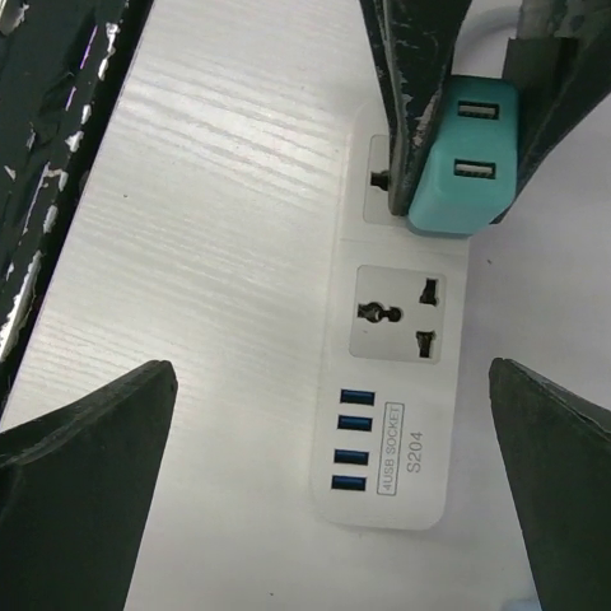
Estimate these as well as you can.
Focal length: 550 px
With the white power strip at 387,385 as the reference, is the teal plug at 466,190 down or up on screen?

Up

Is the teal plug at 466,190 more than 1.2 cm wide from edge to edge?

Yep

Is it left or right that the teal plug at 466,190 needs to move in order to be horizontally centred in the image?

Left

